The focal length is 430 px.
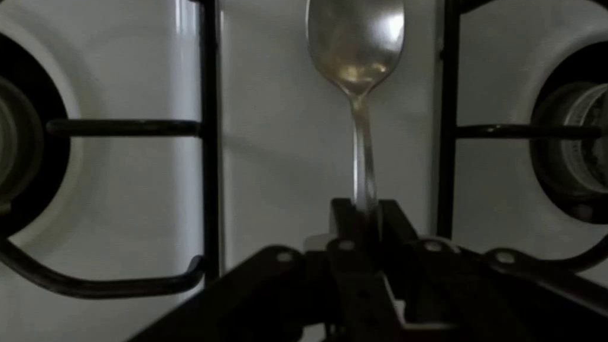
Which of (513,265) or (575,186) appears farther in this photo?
(575,186)

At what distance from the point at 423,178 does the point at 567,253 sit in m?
0.120

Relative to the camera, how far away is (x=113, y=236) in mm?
197

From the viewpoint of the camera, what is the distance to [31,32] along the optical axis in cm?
18.6

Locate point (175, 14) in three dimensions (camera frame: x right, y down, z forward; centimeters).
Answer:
(-5.8, -7.0, 19.4)

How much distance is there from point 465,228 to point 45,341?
21.8 centimetres

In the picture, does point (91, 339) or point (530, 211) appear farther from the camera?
point (530, 211)

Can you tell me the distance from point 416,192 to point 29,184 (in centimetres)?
17.9

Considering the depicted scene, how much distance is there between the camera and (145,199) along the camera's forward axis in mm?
198

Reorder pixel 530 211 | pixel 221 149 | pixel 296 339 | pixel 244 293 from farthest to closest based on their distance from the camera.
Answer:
pixel 530 211
pixel 221 149
pixel 296 339
pixel 244 293

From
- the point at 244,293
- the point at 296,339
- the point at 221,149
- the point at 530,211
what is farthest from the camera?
the point at 530,211

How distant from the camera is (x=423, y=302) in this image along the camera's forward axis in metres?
0.117

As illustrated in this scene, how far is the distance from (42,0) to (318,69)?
0.404ft

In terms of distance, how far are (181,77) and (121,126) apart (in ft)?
0.175

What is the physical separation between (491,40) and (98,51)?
0.618ft

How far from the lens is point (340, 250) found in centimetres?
12.5

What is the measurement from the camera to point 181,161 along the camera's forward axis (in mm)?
197

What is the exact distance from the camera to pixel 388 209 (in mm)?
157

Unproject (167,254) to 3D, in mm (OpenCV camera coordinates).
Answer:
(-64, 39, 200)

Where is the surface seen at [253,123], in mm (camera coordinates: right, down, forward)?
(-22, -21, 186)

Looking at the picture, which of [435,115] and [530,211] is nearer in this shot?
[435,115]

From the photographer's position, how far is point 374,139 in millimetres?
197

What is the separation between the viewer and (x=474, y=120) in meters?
0.226
